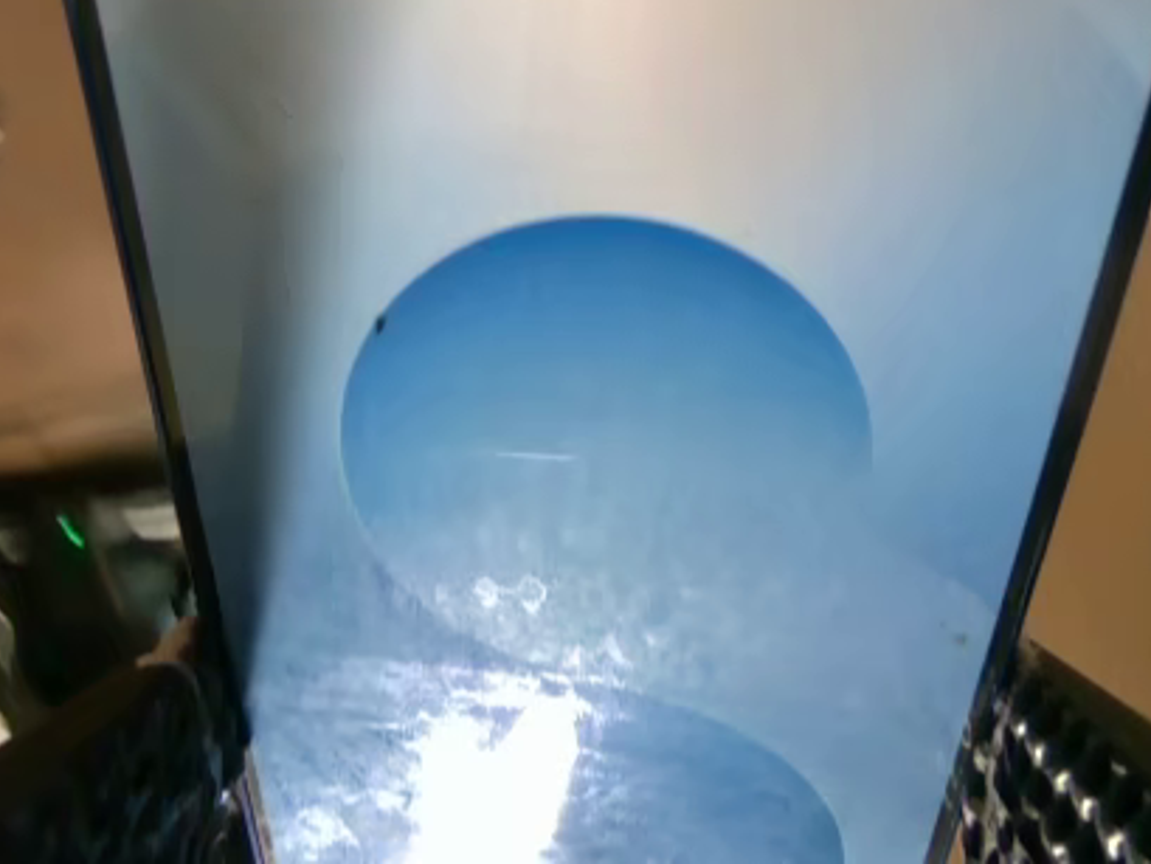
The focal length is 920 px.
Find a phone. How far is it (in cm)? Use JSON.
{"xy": [631, 150], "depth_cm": 6.9}
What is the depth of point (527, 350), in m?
0.076
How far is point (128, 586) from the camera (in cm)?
53.9
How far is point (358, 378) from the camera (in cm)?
7.8
